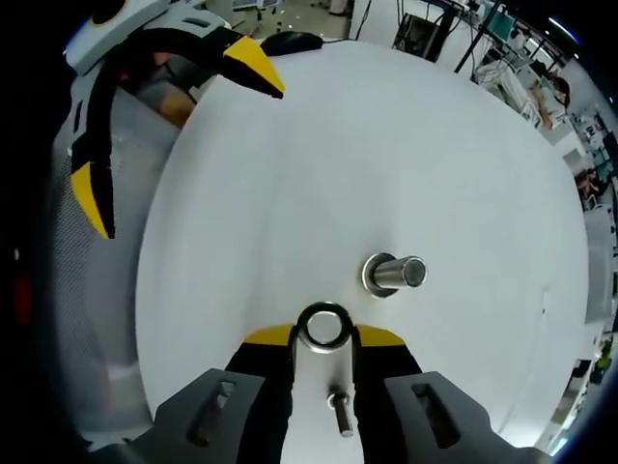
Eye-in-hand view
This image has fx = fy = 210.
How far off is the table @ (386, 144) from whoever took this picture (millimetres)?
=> Somewhere near 196 mm.
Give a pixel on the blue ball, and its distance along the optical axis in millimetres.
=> No blue ball in view, so I can't say.
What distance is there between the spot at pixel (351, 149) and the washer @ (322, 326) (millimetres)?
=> ~169 mm
